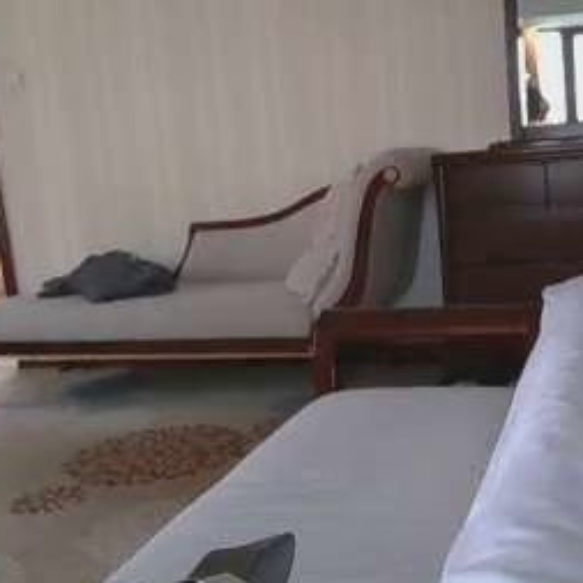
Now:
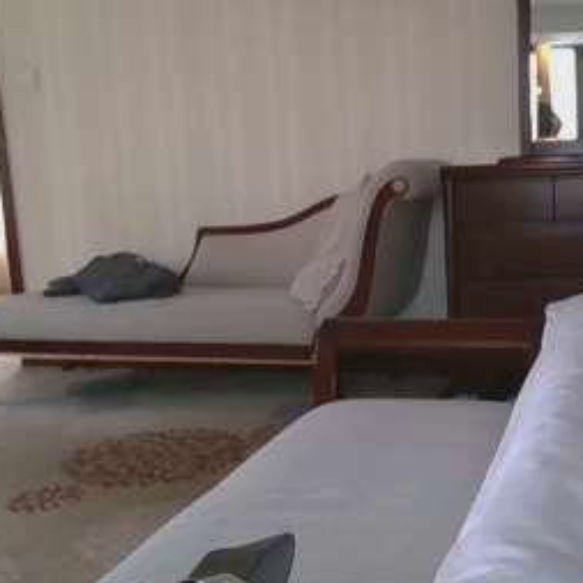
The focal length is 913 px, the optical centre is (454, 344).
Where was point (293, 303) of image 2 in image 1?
[290, 295]
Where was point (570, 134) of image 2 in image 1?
[560, 118]
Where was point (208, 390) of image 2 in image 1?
[207, 386]
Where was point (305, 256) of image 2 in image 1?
[300, 249]
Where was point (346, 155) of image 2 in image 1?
[337, 146]
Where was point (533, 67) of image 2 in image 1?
[520, 52]
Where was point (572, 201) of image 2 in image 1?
[564, 184]
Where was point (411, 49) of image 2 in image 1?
[398, 37]
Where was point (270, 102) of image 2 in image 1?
[258, 95]
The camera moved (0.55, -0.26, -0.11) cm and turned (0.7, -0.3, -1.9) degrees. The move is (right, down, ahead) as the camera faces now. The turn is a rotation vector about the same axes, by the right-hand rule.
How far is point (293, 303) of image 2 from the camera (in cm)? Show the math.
In image 1: (290, 295)
Lens distortion: small
Corrected for the turn = (290, 295) rotated by (-0.7, 0.3, 1.9) degrees = (297, 301)
Parallax in x = 297 − 293 = 4 px, too small to triangulate
Depth by eye ≈ 317.4 cm
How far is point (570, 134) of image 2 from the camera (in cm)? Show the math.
In image 1: (560, 118)
Lens distortion: small
Corrected for the turn = (560, 118) rotated by (-0.7, 0.3, 1.9) degrees = (572, 133)
Parallax in x = 572 − 570 = 2 px, too small to triangulate
Depth by eye ≈ 340.5 cm
